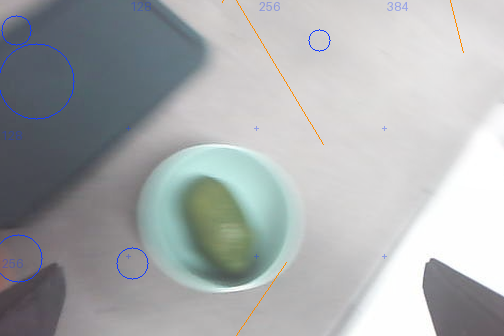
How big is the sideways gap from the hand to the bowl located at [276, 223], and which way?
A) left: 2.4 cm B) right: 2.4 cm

B) right: 2.4 cm

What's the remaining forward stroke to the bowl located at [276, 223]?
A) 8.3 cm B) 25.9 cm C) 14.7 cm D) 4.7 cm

B) 25.9 cm

